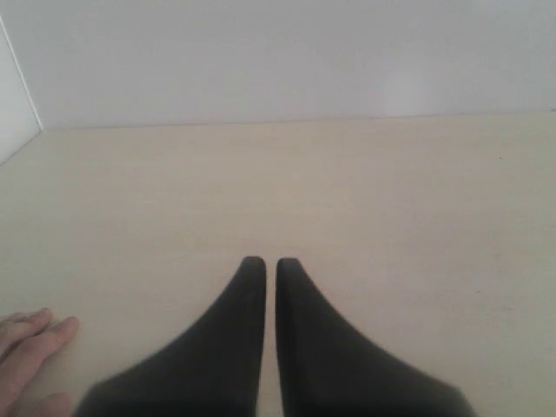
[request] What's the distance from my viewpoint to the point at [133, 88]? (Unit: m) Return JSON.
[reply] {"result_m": 0.654}
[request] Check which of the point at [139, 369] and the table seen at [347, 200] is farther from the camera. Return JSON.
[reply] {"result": "table seen at [347, 200]"}
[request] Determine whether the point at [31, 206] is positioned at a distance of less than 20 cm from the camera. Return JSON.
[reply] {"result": false}
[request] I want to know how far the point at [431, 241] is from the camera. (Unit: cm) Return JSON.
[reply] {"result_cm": 41.6}
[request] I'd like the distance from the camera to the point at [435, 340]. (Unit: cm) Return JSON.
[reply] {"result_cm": 32.0}
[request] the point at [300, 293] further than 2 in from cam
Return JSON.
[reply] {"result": true}
